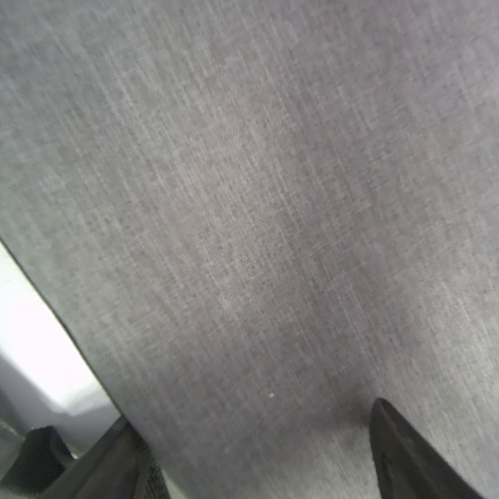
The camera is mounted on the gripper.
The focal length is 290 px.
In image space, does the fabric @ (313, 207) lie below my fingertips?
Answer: No.
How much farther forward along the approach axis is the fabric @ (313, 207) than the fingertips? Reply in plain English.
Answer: Along the gripper's pointing direction, the fabric @ (313, 207) lies ahead of the fingertips by 2 cm.
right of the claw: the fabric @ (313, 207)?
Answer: Yes
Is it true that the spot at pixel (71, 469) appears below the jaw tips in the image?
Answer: Yes.
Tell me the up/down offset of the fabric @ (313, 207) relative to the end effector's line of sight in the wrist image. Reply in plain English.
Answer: From the hand camera's perspective, the fabric @ (313, 207) is offset from the gripper centerline by 6 cm up.
